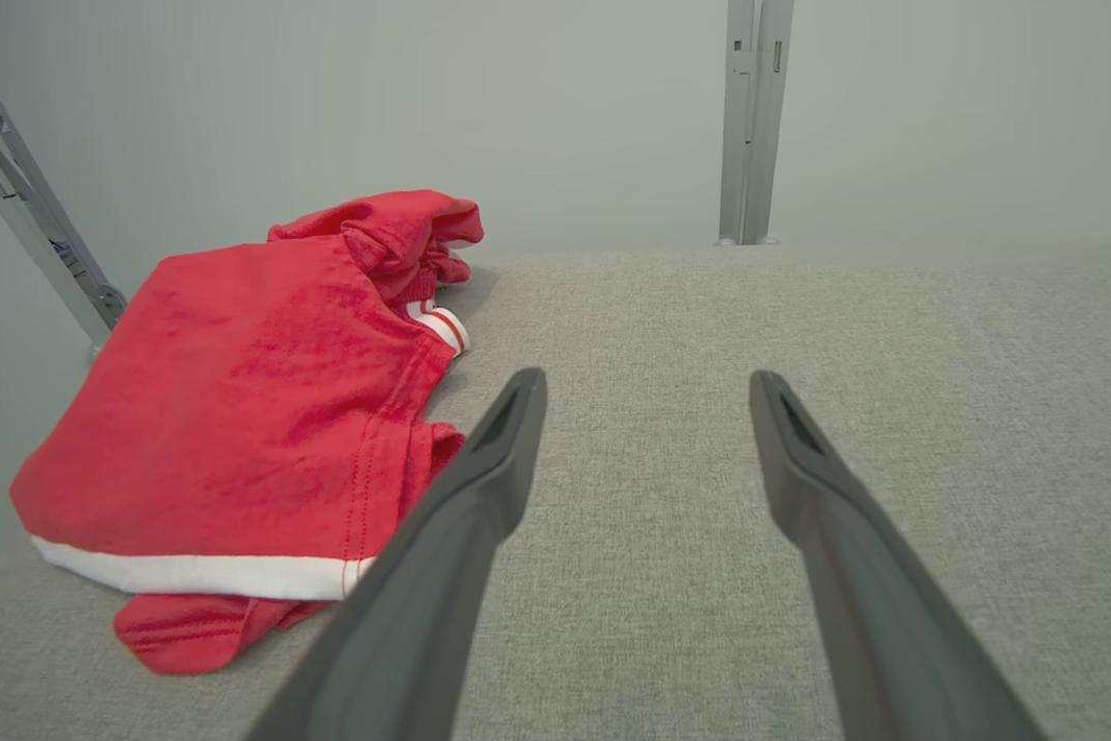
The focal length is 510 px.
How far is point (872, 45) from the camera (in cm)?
63.3
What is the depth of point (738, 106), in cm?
67.5
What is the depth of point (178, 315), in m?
0.247
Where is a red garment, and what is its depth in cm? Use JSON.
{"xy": [221, 483], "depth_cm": 19.7}
